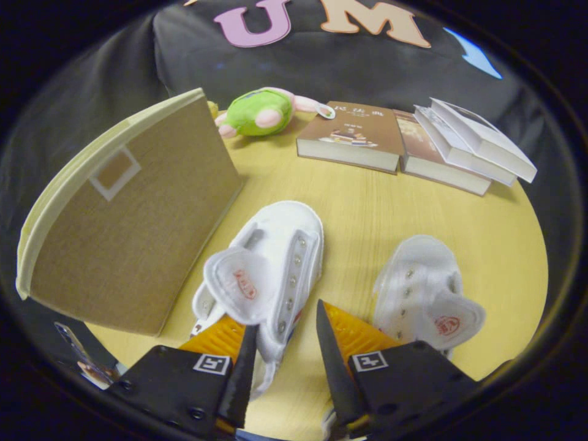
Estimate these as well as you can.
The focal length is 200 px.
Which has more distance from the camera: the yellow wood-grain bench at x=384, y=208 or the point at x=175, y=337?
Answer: the yellow wood-grain bench at x=384, y=208
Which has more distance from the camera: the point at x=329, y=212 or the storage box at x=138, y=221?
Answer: the point at x=329, y=212
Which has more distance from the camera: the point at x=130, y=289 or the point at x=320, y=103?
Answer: the point at x=320, y=103
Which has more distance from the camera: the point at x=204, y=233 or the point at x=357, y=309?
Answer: the point at x=204, y=233
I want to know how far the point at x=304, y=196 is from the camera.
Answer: 0.262m
